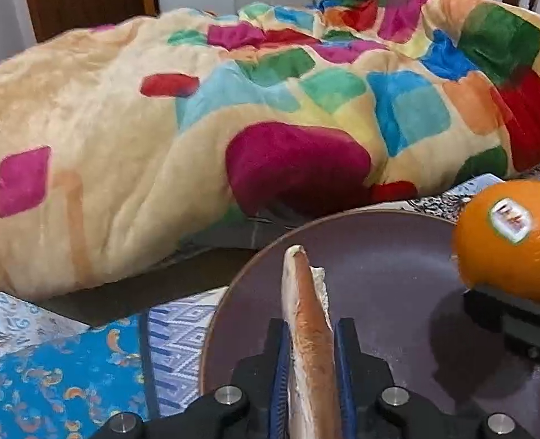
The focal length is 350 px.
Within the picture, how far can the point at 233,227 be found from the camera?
1.133ft

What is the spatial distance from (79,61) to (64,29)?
2.013 m

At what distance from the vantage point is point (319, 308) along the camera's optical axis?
120mm

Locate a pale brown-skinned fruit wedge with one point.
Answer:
(313,386)

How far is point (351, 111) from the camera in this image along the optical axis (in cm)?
39.3

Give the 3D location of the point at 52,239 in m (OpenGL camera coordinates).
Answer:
(-0.236, -0.017, -0.319)

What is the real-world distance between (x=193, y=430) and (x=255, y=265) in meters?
0.124

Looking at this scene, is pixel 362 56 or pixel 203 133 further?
pixel 362 56

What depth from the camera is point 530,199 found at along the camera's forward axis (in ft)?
0.347

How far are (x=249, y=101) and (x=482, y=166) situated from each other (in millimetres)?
313

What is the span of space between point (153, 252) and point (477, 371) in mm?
292

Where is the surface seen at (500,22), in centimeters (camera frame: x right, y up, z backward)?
(38.3, 35.6, -43.0)

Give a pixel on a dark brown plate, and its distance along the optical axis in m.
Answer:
(386,273), 0.187 m

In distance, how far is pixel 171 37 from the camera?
61.0 cm

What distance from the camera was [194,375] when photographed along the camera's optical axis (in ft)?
0.536

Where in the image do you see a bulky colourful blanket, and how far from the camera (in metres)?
(257,104), 0.345 metres

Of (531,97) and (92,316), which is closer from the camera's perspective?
(92,316)

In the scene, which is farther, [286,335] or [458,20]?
[458,20]

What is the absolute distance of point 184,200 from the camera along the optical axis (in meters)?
0.319

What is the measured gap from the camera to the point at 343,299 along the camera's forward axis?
7.04 inches
